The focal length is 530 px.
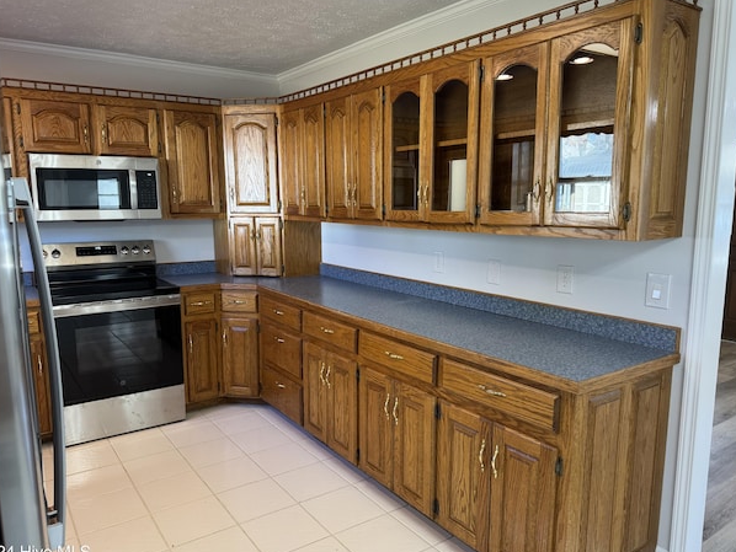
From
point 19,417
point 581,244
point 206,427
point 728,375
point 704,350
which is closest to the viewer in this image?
point 19,417

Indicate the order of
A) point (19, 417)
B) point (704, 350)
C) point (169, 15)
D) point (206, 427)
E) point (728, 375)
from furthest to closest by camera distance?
point (728, 375), point (206, 427), point (169, 15), point (704, 350), point (19, 417)

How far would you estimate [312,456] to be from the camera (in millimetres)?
3119

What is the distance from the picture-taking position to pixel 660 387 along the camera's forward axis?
2.01 metres

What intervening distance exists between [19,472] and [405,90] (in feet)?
7.88

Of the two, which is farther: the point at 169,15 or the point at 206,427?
the point at 206,427

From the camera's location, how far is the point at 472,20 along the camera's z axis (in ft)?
9.24

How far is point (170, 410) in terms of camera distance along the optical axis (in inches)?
140

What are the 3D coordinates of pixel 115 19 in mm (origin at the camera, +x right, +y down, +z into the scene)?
(-1409, -1432, 2946)

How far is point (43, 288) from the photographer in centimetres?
106

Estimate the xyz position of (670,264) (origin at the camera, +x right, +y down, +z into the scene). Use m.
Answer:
(1.14, -0.04, 2.03)

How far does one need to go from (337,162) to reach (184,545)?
2.21 m

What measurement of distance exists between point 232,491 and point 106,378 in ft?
4.01

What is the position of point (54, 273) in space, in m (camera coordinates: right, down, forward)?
(-2.15, -0.02, 3.59)

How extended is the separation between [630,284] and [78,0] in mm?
2933

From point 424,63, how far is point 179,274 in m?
2.53

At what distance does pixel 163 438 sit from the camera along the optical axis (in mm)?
3364

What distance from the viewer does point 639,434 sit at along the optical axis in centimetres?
196

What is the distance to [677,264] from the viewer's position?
2.01 metres

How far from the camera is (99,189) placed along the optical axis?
136 inches

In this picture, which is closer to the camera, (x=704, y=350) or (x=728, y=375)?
(x=704, y=350)

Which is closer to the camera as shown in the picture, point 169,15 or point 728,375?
point 169,15

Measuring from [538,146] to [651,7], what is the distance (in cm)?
56
